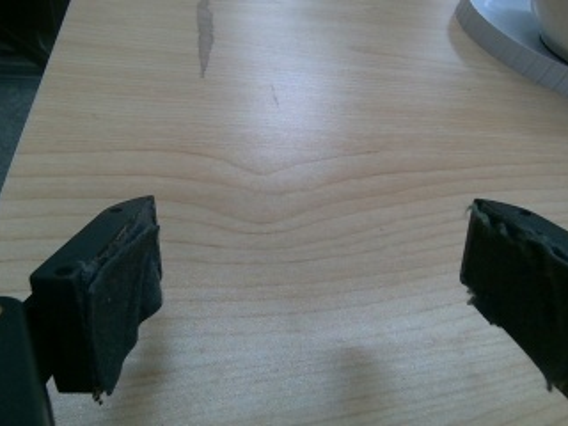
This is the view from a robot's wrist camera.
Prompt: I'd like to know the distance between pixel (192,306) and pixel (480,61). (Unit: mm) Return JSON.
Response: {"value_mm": 252}

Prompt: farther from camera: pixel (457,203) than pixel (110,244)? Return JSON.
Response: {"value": true}

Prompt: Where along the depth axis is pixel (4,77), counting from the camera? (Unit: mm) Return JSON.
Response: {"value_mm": 1244}

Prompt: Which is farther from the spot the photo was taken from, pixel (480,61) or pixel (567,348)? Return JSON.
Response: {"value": "pixel (480,61)"}

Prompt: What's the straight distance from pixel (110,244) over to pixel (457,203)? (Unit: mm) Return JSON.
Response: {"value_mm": 142}

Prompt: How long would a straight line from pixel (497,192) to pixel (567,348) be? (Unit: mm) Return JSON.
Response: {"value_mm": 120}

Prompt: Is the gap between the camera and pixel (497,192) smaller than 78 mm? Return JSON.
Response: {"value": false}

